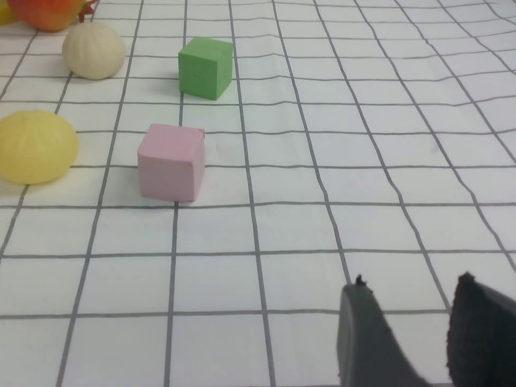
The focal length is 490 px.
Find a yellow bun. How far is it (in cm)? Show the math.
Position in the image: (31, 147)
Endpoints: (28, 111), (35, 183)
Span in pixels = sqrt((35 - 28)^2 + (183 - 111)^2) = 72 px
Physical span: about 4.5 cm
Distance from the camera = focal length * physical span / span in pixels = 490 * 4.5 / 72 = 30.6 cm
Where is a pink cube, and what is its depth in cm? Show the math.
Position in the image: (172, 147)
Endpoints: (167, 200), (174, 126)
Span in pixels = sqrt((174 - 167)^2 + (200 - 126)^2) = 74 px
Physical span: about 4.7 cm
Distance from the camera = focal length * physical span / span in pixels = 490 * 4.7 / 74 = 31.1 cm
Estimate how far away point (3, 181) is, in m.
0.318
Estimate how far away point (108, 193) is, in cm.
31.1
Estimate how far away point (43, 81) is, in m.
0.409
